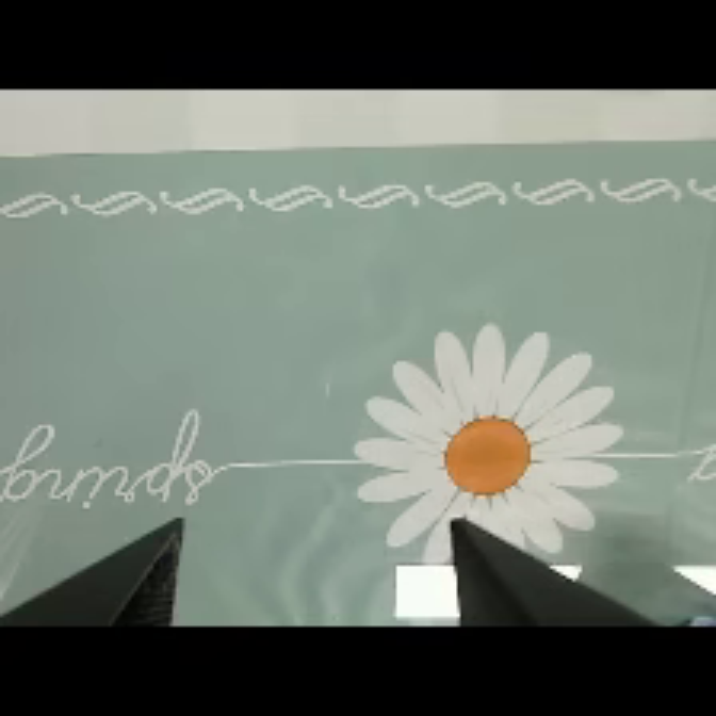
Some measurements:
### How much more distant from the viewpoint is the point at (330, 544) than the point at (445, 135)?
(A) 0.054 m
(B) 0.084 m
A

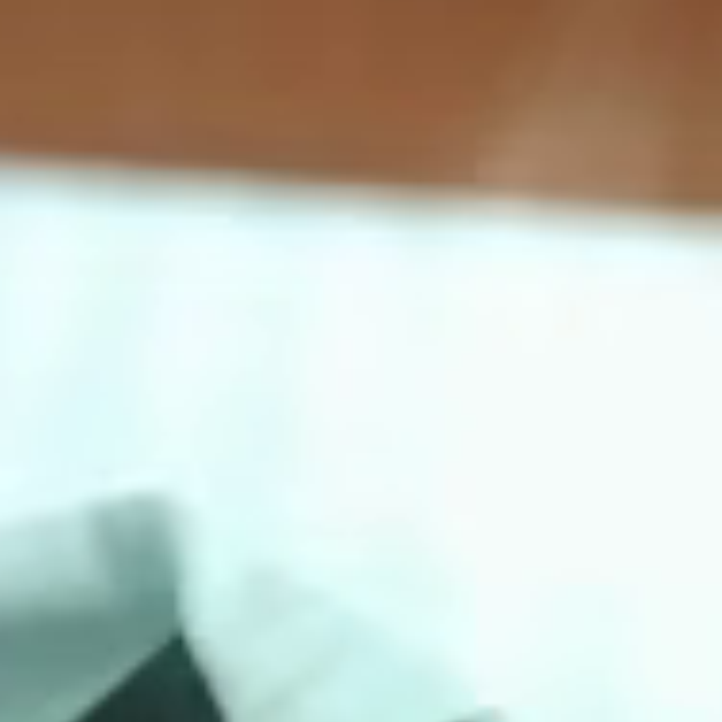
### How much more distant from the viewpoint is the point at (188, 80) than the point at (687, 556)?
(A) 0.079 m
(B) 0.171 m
B

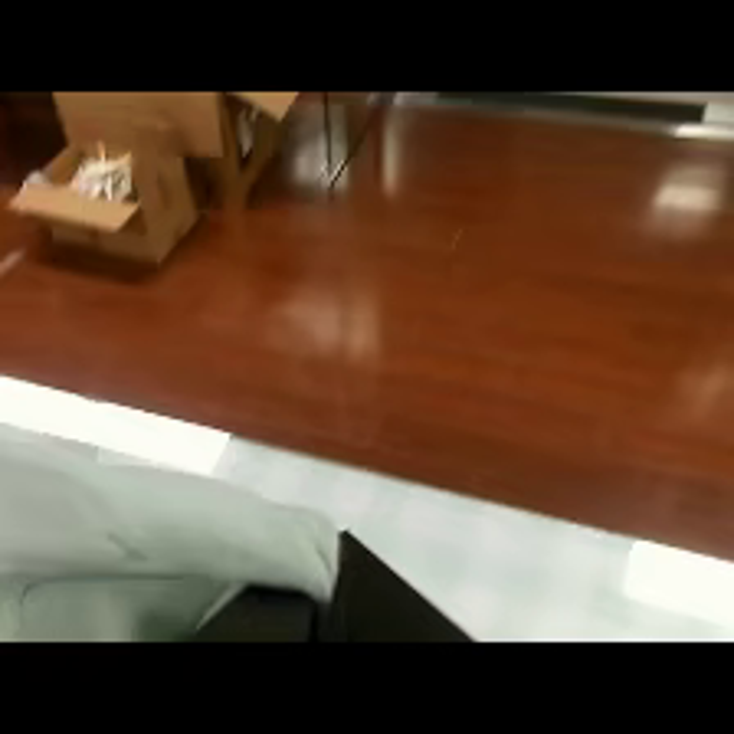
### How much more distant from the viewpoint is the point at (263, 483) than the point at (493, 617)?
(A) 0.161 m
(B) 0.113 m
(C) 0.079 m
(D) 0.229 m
B

